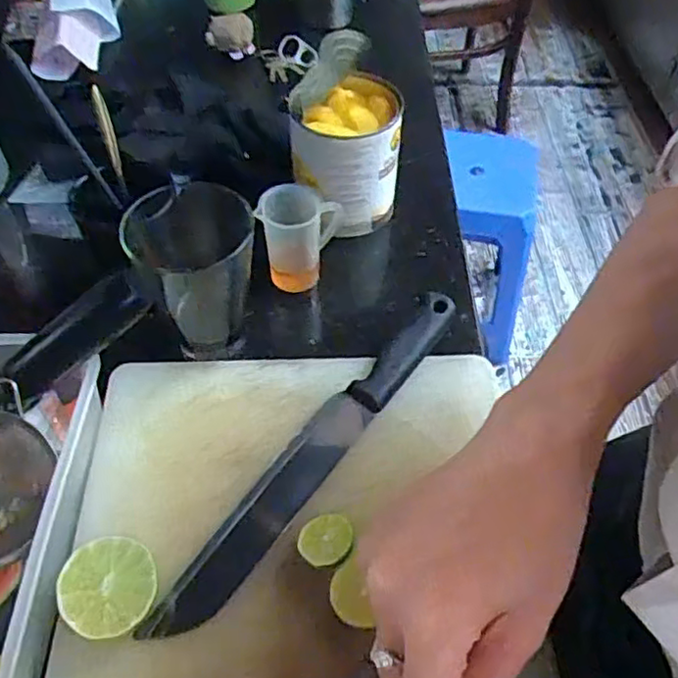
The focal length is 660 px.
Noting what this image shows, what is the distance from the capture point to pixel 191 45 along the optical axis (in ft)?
2.886

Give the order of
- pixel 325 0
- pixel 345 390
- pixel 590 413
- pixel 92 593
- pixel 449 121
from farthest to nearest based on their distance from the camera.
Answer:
pixel 449 121
pixel 325 0
pixel 345 390
pixel 92 593
pixel 590 413

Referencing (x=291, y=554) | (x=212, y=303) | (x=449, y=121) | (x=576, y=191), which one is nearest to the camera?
(x=291, y=554)

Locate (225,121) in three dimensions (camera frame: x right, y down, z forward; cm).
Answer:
(-11.1, -21.4, 64.5)

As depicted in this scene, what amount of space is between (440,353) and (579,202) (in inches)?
63.93

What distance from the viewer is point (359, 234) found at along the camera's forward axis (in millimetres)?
631

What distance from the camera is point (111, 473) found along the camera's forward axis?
1.526 ft

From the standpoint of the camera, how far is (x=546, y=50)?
8.136ft

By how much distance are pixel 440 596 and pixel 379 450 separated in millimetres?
251

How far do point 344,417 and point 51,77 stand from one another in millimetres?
579

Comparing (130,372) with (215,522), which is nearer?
(215,522)

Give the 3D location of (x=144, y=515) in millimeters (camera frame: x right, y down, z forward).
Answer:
(-133, 121, 450)

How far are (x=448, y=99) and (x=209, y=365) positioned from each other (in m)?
1.949

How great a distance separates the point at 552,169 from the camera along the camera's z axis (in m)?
2.005

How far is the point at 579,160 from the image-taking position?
2.068m

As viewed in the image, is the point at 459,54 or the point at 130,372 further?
the point at 459,54

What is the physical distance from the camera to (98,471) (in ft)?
1.527

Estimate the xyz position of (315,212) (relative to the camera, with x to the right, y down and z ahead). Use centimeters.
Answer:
(-2.0, -10.8, 56.1)

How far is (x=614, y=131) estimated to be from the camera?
7.170 feet

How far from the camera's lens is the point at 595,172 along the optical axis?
2.033 meters

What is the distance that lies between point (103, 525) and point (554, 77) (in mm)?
2423

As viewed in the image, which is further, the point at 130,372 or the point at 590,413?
the point at 130,372

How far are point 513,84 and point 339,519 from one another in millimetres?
2205
